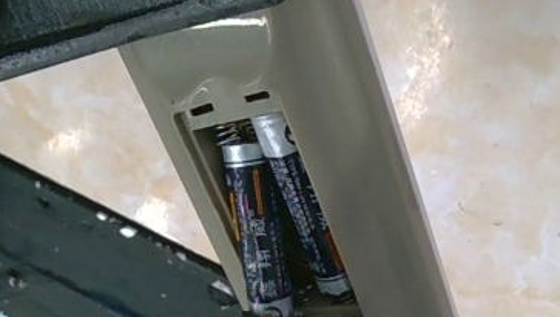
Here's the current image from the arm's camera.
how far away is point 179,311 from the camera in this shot 39.1 centimeters
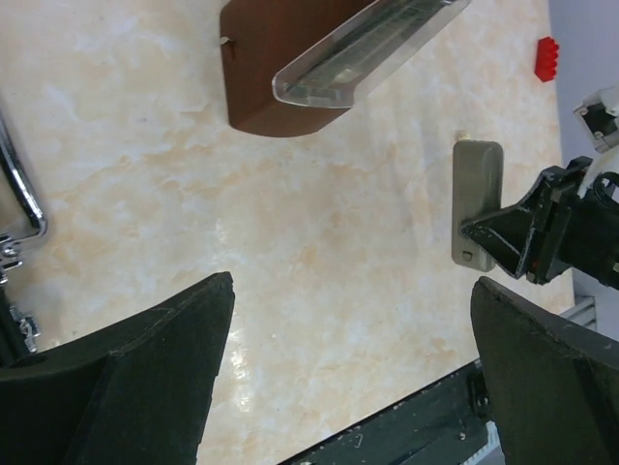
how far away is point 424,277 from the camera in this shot 48.6 centimeters
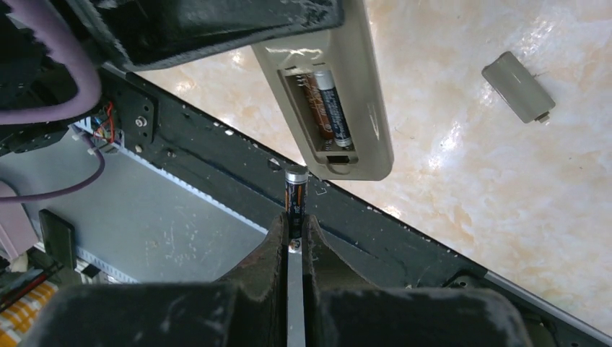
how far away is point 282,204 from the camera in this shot 39.5 centimeters
